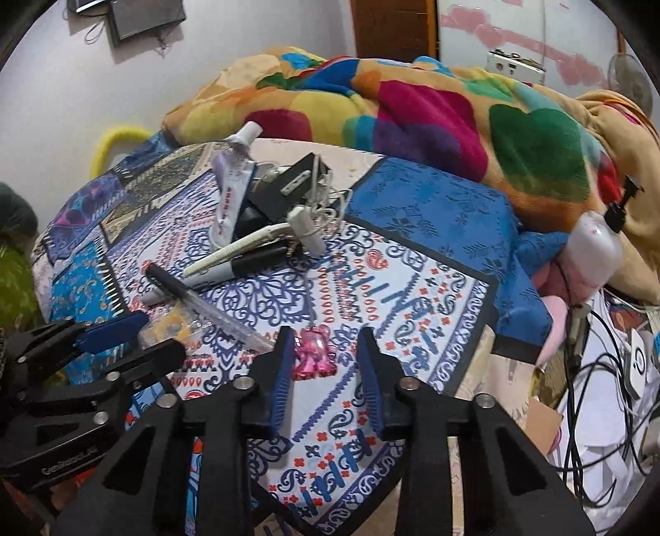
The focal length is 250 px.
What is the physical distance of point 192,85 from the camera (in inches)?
39.00

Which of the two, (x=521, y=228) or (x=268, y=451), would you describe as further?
(x=521, y=228)

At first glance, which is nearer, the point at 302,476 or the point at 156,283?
the point at 302,476

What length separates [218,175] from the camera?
0.630 ft

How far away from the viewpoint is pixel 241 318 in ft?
0.491

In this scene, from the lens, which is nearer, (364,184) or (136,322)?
(136,322)

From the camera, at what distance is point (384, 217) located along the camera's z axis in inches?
7.29

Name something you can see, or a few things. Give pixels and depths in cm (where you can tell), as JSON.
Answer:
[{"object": "bag", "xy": [173, 326], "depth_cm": 15.2}, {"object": "pump bottle", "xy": [598, 234]}]

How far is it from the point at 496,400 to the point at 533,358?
124 millimetres

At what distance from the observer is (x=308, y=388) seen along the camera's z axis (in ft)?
0.390

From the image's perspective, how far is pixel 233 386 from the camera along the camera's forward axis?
0.245 feet

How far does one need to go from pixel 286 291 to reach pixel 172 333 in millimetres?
86

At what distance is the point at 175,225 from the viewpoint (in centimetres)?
22.6

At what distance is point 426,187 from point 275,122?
0.276 metres

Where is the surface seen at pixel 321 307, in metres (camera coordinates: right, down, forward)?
(-0.001, 0.020, 0.147)

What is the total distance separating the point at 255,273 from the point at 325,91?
349 mm

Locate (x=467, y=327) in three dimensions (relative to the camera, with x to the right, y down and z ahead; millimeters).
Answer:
(81, 30, 123)

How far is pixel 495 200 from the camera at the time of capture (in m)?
0.184
